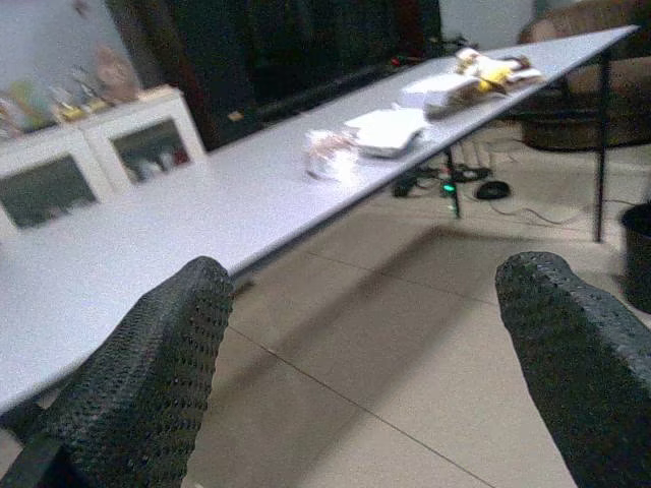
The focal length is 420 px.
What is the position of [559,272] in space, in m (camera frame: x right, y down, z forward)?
(0.046, 0.006, 0.082)

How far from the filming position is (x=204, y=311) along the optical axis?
8.3 cm

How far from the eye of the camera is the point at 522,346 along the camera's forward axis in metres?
0.092

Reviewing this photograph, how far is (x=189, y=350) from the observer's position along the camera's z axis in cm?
7.5

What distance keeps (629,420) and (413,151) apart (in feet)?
2.198

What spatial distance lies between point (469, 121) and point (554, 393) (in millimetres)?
771

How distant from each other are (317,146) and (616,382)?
69.7 cm

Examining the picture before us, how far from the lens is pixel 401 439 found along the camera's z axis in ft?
3.319

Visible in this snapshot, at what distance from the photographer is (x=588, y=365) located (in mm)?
69

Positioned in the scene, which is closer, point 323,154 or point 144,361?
point 144,361

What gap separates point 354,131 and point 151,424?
0.823m

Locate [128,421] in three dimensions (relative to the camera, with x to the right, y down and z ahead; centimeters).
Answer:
(-2.8, 2.5, 5.8)

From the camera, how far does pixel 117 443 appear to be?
0.184 feet

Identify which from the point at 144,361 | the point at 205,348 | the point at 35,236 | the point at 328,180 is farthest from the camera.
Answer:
the point at 35,236

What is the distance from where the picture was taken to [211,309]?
8.8cm

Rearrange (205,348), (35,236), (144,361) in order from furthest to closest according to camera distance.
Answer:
1. (35,236)
2. (205,348)
3. (144,361)

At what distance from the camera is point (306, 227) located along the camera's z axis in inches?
21.58

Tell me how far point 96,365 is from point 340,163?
0.665 meters

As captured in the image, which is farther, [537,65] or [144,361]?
[537,65]

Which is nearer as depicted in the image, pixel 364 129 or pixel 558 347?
pixel 558 347

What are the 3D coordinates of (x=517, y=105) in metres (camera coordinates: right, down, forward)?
(0.375, -0.275, 0.824)

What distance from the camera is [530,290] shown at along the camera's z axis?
0.085 metres
